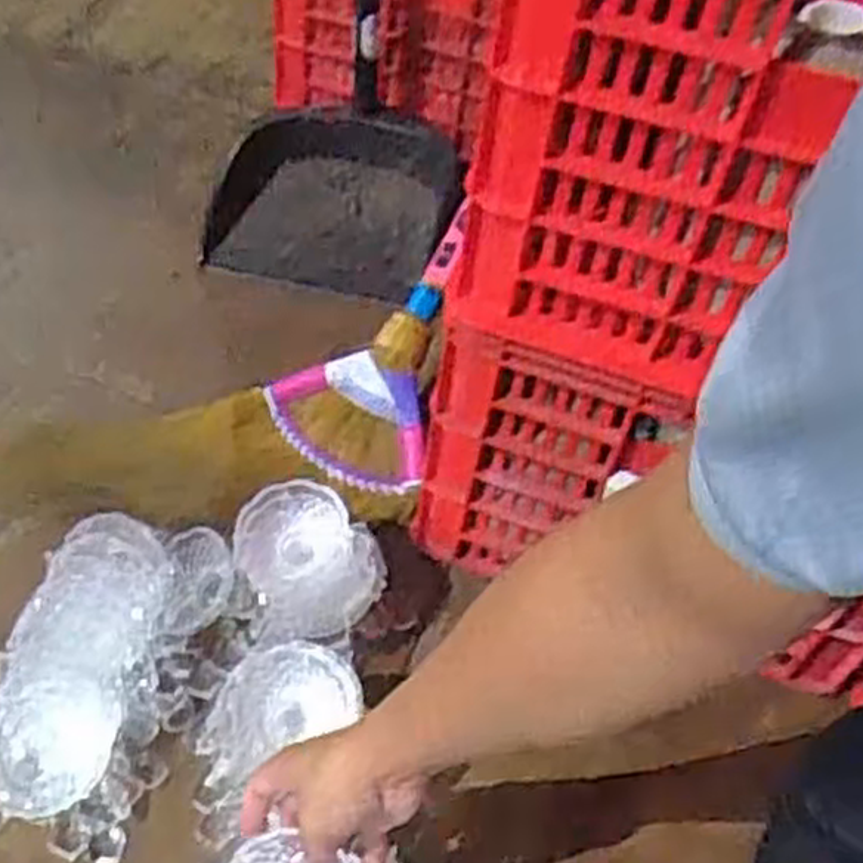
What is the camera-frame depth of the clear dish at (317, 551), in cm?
95.4
